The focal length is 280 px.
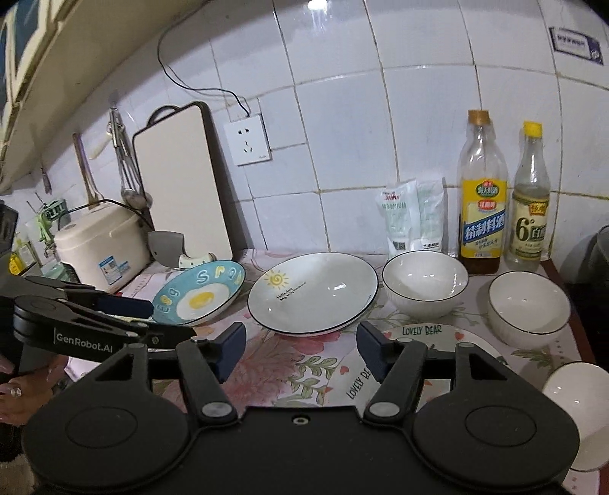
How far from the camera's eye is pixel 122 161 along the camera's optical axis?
65.0 centimetres

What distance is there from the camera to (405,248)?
1.476ft

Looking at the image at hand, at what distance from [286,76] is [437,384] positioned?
0.517 m

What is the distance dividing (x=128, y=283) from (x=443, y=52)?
877 mm

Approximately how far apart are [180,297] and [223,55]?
500 mm

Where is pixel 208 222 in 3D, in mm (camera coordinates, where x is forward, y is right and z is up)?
(611, -206, 95)

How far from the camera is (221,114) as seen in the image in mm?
504

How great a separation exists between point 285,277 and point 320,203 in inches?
6.19

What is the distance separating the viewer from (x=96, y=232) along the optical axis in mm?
575

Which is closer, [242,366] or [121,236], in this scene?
[242,366]

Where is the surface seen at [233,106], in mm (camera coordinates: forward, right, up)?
(485, -131, 312)

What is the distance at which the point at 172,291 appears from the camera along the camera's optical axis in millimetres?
553

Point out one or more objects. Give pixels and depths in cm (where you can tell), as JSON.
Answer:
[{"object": "flowered cloth", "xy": [281, 365], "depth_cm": 35.4}, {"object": "cleaver", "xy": [171, 251], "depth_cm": 68.9}, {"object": "clear bottle", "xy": [531, 213]}, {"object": "white sun plate", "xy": [313, 291], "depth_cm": 47.3}, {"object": "yellow-labelled bottle", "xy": [483, 213], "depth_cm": 35.7}, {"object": "white pouch", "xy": [412, 217], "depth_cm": 43.6}]

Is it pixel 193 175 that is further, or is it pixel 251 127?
pixel 193 175

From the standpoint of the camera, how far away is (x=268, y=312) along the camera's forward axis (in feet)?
1.437

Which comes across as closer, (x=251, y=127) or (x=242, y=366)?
(x=242, y=366)

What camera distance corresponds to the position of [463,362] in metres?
0.073

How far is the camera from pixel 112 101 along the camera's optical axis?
579mm
